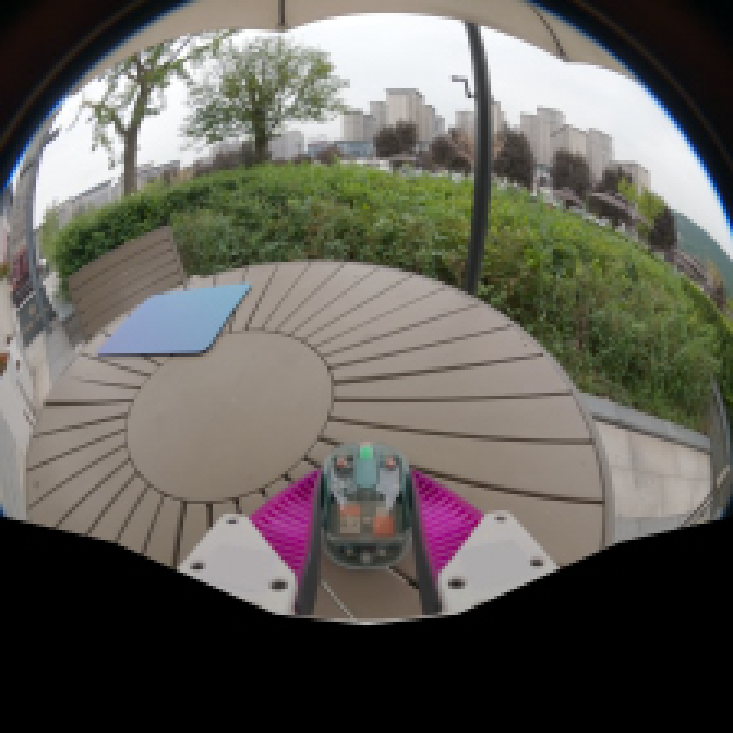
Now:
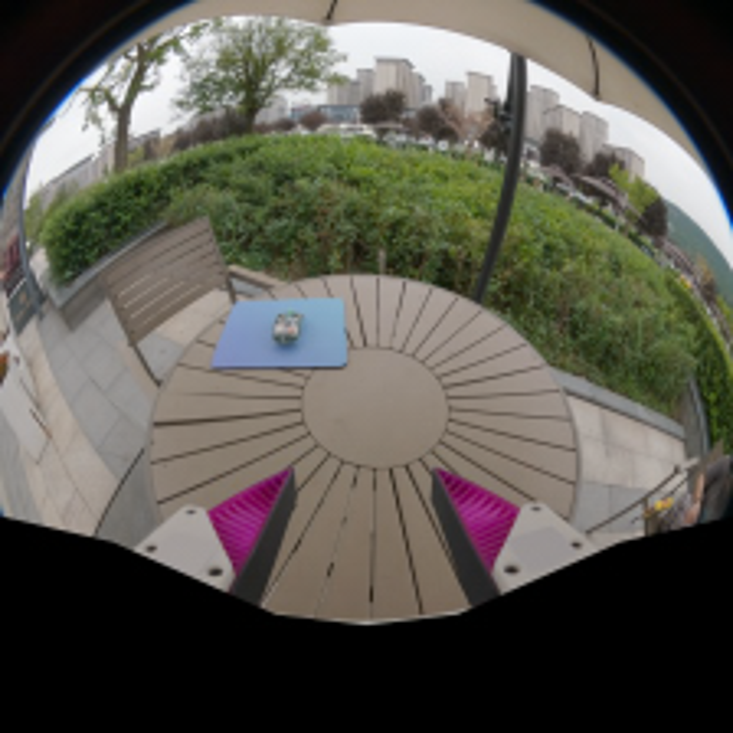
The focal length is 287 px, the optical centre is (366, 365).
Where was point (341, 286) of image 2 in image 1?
[262, 271]
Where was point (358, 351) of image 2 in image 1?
[233, 335]
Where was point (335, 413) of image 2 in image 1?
[160, 409]
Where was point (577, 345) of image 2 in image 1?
[599, 361]
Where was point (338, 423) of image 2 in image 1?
[157, 422]
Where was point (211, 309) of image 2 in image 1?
hidden
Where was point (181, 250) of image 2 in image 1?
[142, 258]
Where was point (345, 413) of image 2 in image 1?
[169, 410]
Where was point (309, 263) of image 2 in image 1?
hidden
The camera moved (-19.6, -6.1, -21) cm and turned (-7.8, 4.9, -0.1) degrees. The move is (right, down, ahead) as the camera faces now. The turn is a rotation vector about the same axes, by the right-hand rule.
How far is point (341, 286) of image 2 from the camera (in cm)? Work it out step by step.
Same point in image 1: (262, 271)
Lens distortion: too large to triangulate
Estimated depth ~ 69.7 cm
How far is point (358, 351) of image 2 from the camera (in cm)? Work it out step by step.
Same point in image 1: (233, 335)
Lens distortion: too large to triangulate
Estimated depth ~ 54.3 cm
